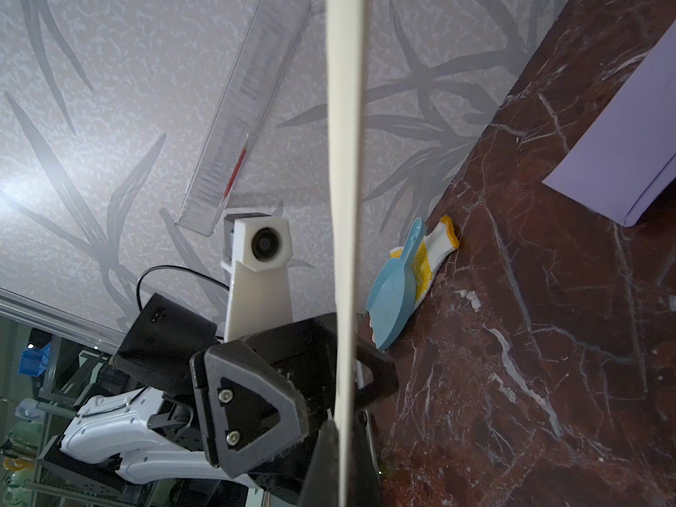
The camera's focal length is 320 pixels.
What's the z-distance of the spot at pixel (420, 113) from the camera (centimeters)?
Roughly 55.4 cm.
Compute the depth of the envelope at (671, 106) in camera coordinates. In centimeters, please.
Roughly 25.7 cm.
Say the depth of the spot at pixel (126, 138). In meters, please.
Roughly 0.554 m.
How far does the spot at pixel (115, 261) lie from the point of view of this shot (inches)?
Roughly 25.6 in.
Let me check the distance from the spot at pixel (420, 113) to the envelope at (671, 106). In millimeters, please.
Roughly 344 mm.
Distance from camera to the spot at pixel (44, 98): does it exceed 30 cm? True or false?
True.
